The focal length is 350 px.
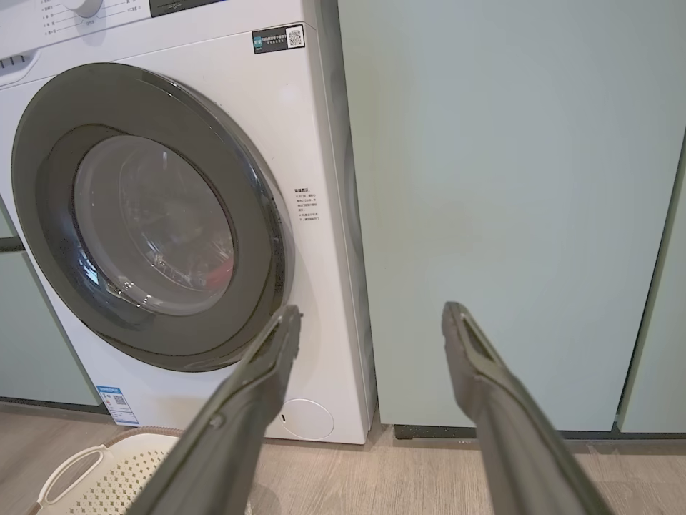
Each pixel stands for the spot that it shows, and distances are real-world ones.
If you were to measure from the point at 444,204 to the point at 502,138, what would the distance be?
0.110m

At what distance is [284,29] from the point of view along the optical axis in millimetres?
427

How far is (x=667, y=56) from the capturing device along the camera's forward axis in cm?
36.0

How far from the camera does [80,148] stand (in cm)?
55.7

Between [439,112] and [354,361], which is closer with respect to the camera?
[439,112]

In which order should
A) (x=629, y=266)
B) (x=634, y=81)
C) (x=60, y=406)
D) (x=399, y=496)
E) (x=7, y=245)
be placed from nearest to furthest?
(x=634, y=81) < (x=629, y=266) < (x=399, y=496) < (x=7, y=245) < (x=60, y=406)

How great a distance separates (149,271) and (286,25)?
1.589ft

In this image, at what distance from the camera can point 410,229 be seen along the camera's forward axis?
0.495 metres

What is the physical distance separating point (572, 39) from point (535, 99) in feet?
0.240

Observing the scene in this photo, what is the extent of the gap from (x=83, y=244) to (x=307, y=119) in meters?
0.484

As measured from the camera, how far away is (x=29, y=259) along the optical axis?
0.680m

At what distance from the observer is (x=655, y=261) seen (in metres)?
0.448

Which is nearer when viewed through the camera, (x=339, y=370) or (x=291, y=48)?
(x=291, y=48)

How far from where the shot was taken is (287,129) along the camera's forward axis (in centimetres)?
47.0

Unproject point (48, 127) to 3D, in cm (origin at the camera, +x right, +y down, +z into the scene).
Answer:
(-44.7, -19.7, 53.8)

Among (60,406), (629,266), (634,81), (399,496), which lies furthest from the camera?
(60,406)

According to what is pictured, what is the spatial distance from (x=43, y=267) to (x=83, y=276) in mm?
64

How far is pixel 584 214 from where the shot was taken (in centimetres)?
44.2

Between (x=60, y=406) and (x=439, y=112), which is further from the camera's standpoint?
(x=60, y=406)

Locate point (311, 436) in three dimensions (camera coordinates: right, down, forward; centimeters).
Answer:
(-6.4, 36.3, 70.3)

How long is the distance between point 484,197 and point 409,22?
0.772 feet

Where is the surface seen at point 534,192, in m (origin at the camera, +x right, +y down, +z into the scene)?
(0.255, -0.087, 0.443)

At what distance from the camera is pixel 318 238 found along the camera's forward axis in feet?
1.713
